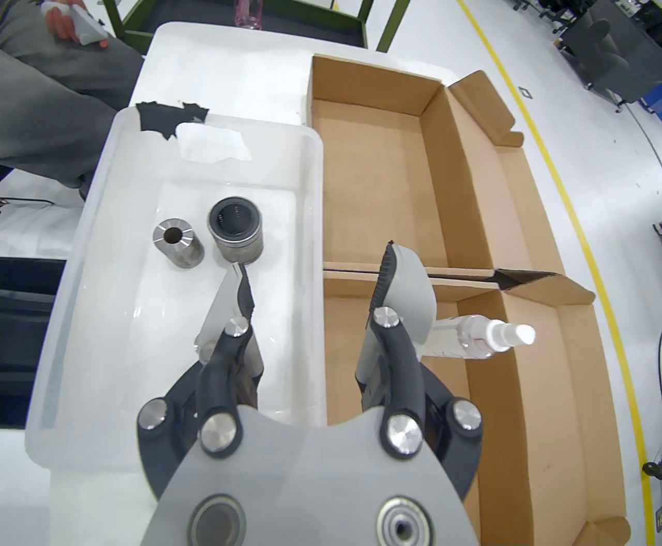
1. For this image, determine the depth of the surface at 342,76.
370 mm from the camera.
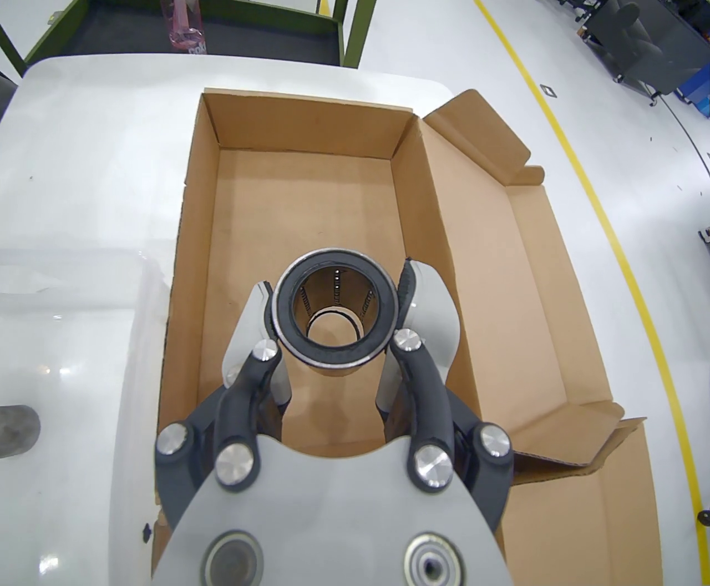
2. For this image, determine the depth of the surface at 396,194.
315 mm from the camera.
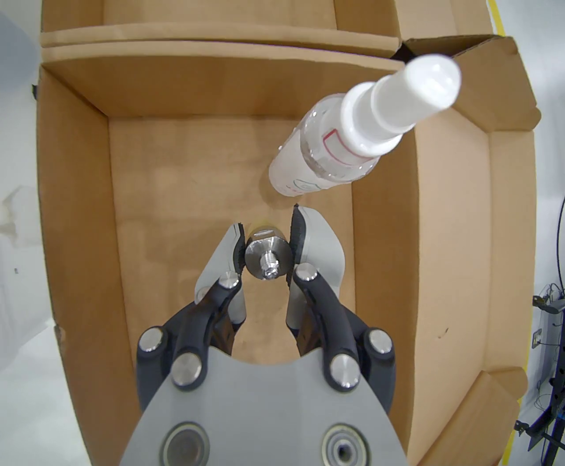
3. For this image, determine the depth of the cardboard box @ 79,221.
125 mm from the camera.
